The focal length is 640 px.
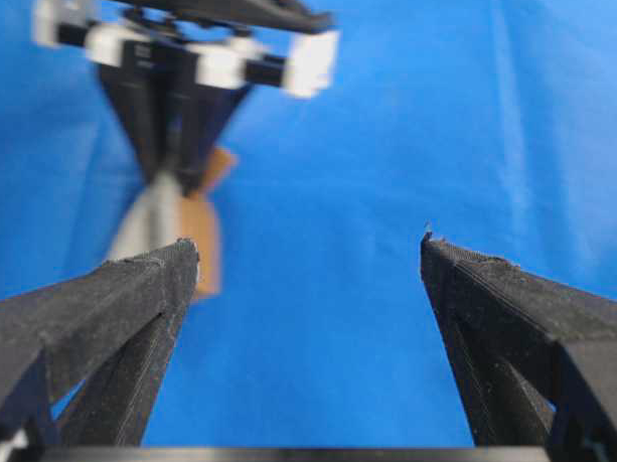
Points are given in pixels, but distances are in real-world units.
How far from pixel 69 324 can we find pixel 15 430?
0.060ft

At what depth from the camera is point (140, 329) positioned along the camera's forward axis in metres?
0.14

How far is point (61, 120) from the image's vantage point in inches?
16.56

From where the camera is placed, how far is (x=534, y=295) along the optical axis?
0.11m

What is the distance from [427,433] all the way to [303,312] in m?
0.09

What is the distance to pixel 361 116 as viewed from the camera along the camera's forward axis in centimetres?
40.9

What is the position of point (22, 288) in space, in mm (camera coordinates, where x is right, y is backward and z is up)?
(-163, -362, -33)

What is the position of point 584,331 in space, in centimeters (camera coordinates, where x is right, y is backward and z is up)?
(4.1, -9.6, -1.5)

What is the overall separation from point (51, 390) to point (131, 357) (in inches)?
1.72

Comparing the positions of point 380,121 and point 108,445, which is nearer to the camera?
point 108,445

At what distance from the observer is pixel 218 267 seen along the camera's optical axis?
0.36 m

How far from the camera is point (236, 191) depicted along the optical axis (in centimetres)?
38.8

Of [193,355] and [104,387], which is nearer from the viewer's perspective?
[104,387]

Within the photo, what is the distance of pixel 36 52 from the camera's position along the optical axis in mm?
451

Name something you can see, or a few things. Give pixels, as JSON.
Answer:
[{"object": "sponge", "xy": [180, 231]}]

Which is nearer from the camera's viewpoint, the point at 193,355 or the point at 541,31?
the point at 193,355

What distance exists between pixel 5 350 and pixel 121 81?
0.680 ft

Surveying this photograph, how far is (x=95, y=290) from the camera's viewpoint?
4.66 inches
